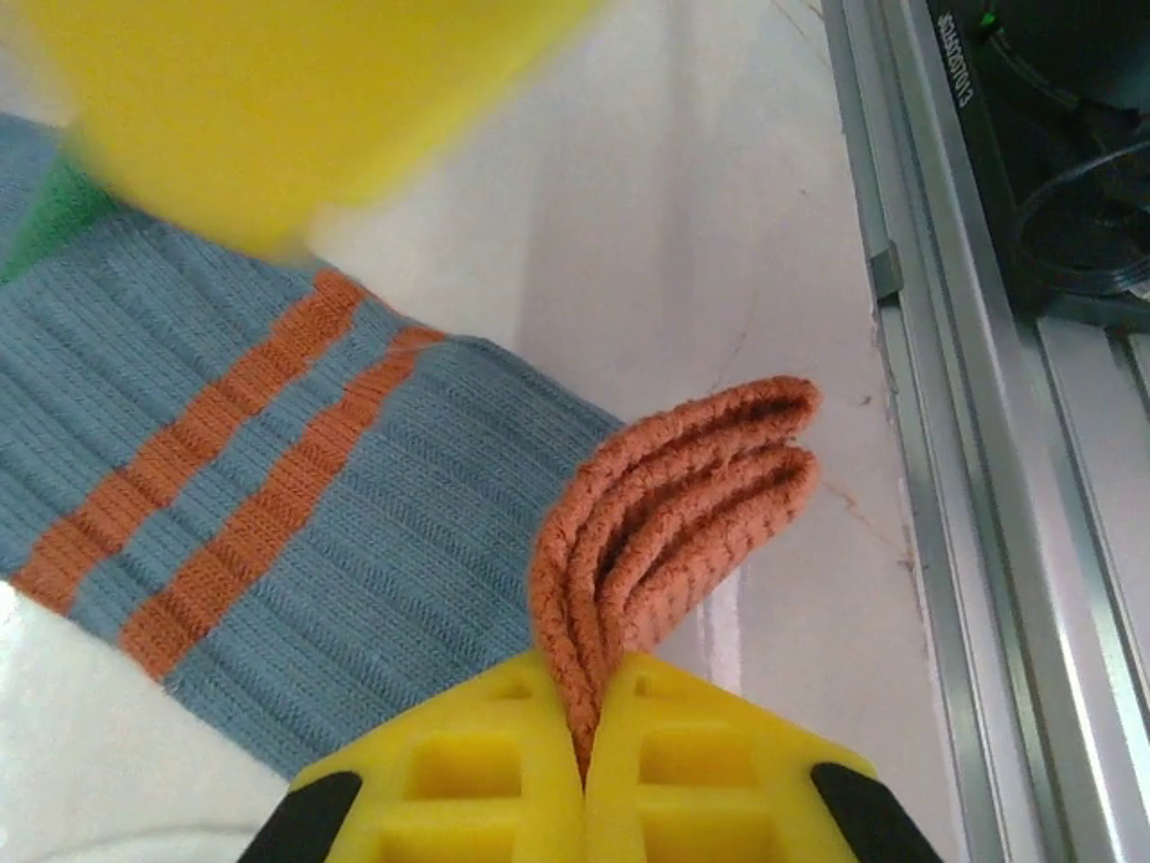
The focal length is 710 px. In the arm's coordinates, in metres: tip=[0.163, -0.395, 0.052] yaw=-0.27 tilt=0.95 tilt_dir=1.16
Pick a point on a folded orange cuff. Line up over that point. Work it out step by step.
Folded orange cuff: at (674, 513)
Where the gripper would land: (548, 721)
Offset right in the image ≈ 0.011 m
Offset up in the image ≈ 0.023 m
Image right, in the arm's axes = (cos(yaw), sin(yaw)) = (cos(-0.27), sin(-0.27)) = (0.964, -0.267)
Image up, in the arm's axes = (-sin(yaw), cos(yaw)) = (0.267, 0.964)
Move = offset right * image right + offset up * image up = 0.011 * (0.964, -0.267) + 0.023 * (0.267, 0.964) = (0.017, 0.019) m
New position = tip + move = (0.163, -0.395) + (0.017, 0.019) = (0.180, -0.376) m
Distance to move = sqrt(0.017^2 + 0.019^2) = 0.025 m
Lined up before moving (within 0.02 m)? 0.025 >= 0.02, so no
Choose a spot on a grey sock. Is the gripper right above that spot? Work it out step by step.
Grey sock: at (306, 522)
Where the gripper would land: (548, 721)
Offset right in the image ≈ -0.045 m
Offset up in the image ≈ 0.031 m
Image right, in the arm's axes = (cos(yaw), sin(yaw)) = (cos(-0.27), sin(-0.27)) = (0.964, -0.267)
Image up, in the arm's axes = (-sin(yaw), cos(yaw)) = (0.267, 0.964)
Move = offset right * image right + offset up * image up = -0.045 * (0.964, -0.267) + 0.031 * (0.267, 0.964) = (-0.035, 0.042) m
New position = tip + move = (0.163, -0.395) + (-0.035, 0.042) = (0.128, -0.353) m
Distance to move = sqrt((-0.035)^2 + 0.042^2) = 0.055 m
Lined up (within 0.02 m)? 0.055 >= 0.02, so no
